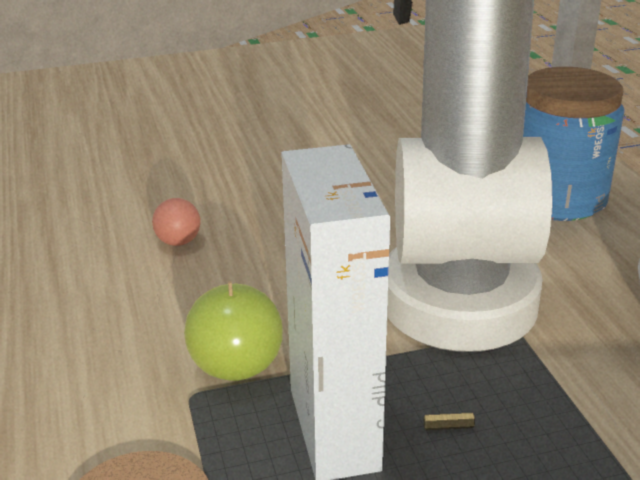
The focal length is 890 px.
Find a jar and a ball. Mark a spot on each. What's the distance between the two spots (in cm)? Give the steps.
Jar: pixel (576, 135), depth ≈ 73.8 cm
Ball: pixel (176, 221), depth ≈ 73.6 cm
Gap across the image ≈ 33.7 cm
Depth gap = 73.8 - 73.6 = 0.2 cm
Distance = √(gap across the image² + depth gap²) = √(33.7² + 0.2²) = 33.7 cm
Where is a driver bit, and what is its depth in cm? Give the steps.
Location: (449, 421)
Edges: (424, 422), (474, 420)
Apparent size = √((474 - 424)² + (422 - 420)²) = 50 px
True size ≈ 3.2 cm
Distance = focal length × true size / apparent size = 890 × 3.2 / 50 = 57.0 cm
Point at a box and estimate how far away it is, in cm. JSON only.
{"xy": [336, 307], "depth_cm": 46.6}
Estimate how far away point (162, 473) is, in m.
0.534
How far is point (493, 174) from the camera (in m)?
0.588
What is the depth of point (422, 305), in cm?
62.4
